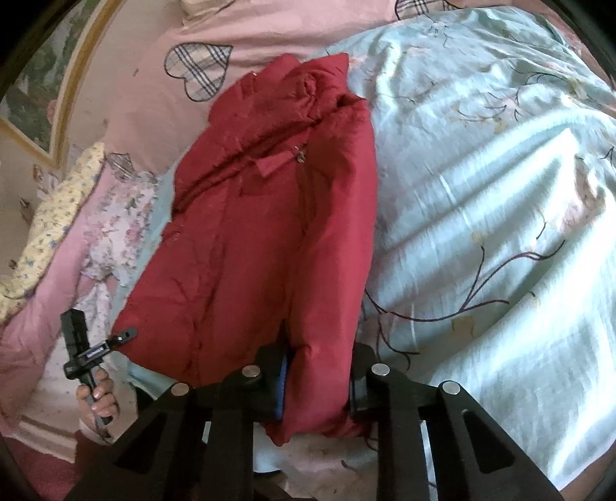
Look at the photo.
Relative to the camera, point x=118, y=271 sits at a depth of 64 cm.
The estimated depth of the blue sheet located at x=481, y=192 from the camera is 13 cm.
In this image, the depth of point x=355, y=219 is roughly 12 cm.
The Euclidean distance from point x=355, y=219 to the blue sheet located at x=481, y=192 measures 10 cm.
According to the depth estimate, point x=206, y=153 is 38 cm from the camera.
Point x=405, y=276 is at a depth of 14 cm.
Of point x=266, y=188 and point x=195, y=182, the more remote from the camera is point x=195, y=182.
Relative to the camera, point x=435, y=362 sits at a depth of 11 cm.
